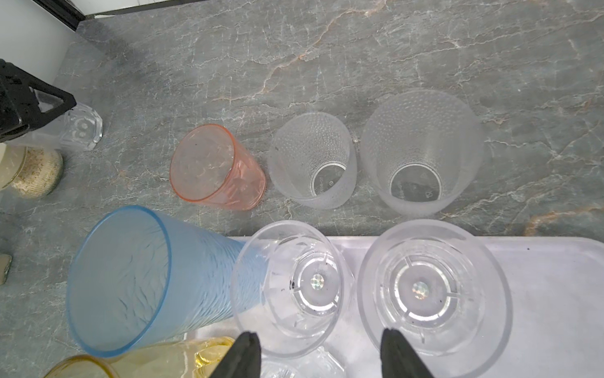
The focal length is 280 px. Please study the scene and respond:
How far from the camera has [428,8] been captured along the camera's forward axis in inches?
12.34

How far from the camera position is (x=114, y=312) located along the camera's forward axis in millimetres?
191

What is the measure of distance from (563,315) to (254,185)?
0.282 m

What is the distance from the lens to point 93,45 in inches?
21.48

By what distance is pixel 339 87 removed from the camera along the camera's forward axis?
1.078 ft

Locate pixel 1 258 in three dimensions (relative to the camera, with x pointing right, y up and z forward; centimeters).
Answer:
(-44.4, -9.7, 43.9)

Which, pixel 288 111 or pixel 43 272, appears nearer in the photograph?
pixel 288 111

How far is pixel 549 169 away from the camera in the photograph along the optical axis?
229 millimetres

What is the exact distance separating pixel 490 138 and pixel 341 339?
8.87 inches

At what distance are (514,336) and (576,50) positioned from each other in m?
0.251

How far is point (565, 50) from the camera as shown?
249 millimetres

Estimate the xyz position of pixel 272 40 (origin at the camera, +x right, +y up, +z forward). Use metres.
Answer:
(-0.040, 0.193, 0.386)

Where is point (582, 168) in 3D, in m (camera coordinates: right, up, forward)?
(0.238, 0.016, 0.220)

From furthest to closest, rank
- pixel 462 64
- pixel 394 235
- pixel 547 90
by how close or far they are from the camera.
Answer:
1. pixel 462 64
2. pixel 547 90
3. pixel 394 235

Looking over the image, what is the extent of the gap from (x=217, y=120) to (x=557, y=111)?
376mm

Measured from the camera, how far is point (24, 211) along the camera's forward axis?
0.475 m

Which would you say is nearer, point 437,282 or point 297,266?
point 437,282

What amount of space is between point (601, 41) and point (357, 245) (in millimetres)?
289

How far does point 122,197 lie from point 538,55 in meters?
0.523

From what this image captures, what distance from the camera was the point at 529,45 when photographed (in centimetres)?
26.1

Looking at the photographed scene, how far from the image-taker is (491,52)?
10.78 inches

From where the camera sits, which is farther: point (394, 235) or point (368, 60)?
point (368, 60)

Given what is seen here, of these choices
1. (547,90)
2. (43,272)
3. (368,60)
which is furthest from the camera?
(43,272)
